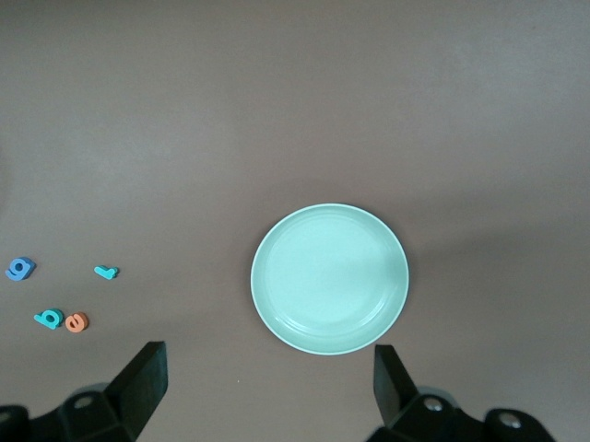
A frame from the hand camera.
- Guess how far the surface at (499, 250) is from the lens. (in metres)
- 0.461 m
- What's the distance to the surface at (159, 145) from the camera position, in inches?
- 17.5 in
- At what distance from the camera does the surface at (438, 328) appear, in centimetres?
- 47.9 cm
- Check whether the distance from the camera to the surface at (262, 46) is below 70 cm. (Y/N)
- Y
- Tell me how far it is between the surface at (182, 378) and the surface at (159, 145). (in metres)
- 0.320 m
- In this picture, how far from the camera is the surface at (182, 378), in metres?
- 0.497 m
